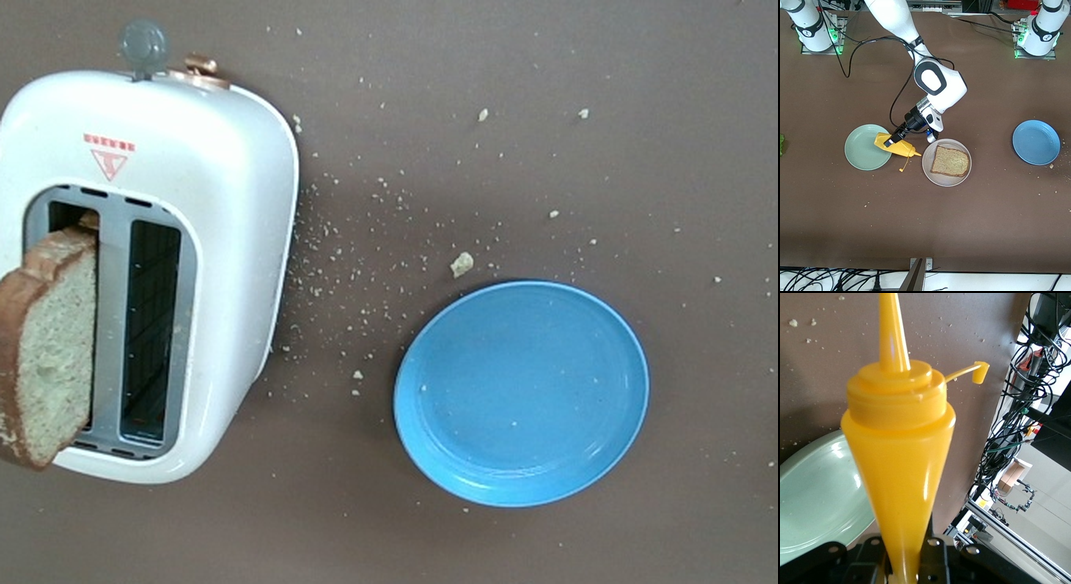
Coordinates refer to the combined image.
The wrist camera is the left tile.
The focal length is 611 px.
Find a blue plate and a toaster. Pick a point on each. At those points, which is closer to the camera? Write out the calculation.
Blue plate: at (523, 392), depth ~ 49.6 cm
Toaster: at (233, 224), depth ~ 30.1 cm
Compare the depths: 30.1 < 49.6
Answer: toaster
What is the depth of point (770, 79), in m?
0.401
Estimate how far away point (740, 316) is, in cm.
46.7
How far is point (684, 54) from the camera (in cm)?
39.7
